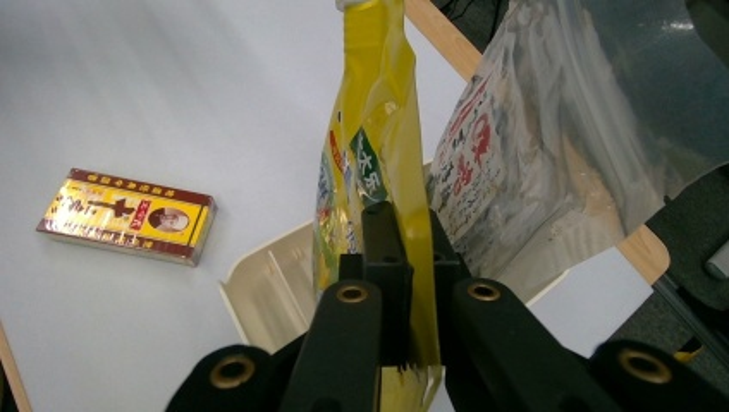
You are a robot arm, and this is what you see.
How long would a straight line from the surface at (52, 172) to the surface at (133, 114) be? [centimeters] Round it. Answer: Just about 9 cm.
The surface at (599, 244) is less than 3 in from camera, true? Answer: no
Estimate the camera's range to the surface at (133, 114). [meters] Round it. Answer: 0.37 m.
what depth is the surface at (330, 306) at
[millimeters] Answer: I'd estimate 67 mm.
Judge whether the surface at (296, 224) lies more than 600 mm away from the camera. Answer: no
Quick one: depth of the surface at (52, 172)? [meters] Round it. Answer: The camera is 0.34 m from the surface at (52, 172).
